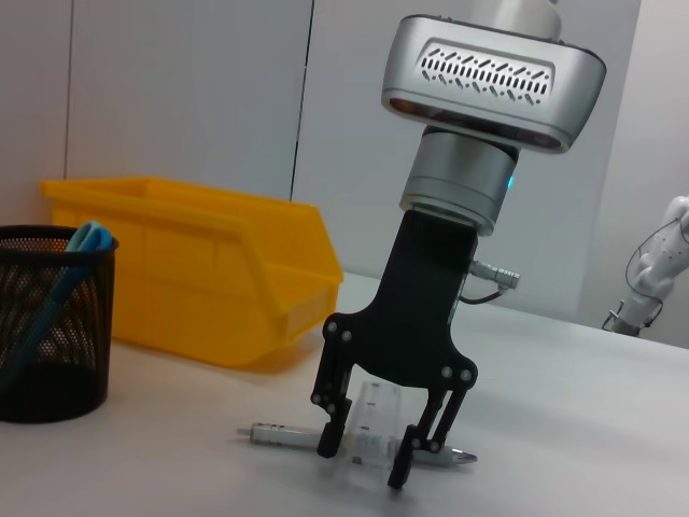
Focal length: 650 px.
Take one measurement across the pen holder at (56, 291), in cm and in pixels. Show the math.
Real size: about 12.9 cm
Opposite edges: (58, 227), (58, 420)
Size in the image = 420 - 227 = 193 px
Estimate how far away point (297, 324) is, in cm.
51.1
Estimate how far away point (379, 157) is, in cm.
87.6
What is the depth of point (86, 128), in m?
0.577
